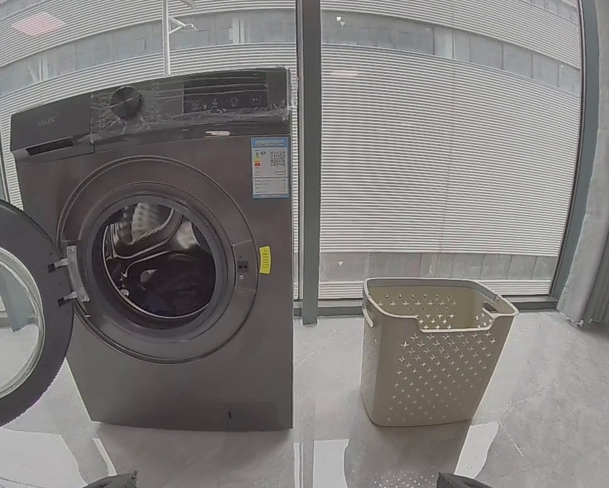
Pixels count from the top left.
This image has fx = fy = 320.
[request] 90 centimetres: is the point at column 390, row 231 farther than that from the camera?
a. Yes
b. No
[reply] a
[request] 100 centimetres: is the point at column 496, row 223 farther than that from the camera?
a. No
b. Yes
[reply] b
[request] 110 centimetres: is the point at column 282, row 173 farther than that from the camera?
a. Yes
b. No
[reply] b
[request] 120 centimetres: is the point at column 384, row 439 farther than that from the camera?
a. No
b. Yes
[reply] a
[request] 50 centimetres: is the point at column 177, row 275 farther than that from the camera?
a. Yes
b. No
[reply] a
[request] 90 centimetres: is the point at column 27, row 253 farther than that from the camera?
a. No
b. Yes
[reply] a
